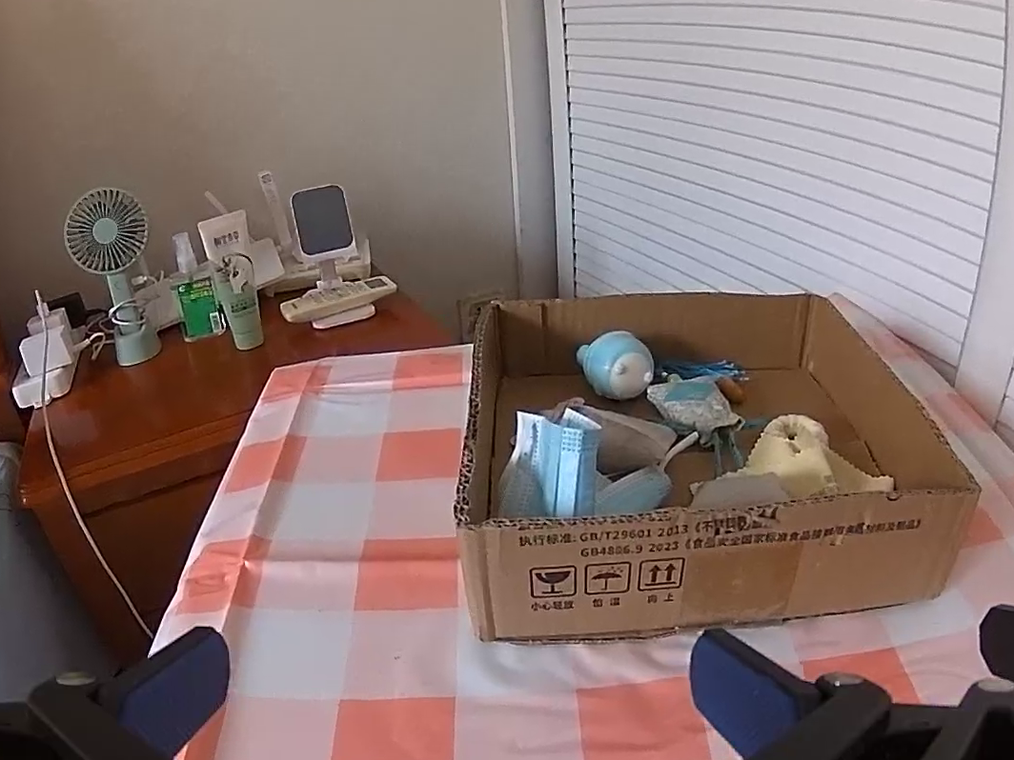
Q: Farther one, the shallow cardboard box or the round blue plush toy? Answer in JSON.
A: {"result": "round blue plush toy"}
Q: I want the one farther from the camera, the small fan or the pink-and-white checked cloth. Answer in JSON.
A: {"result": "small fan"}
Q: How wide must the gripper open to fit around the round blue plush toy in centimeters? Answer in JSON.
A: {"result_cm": 4.6}
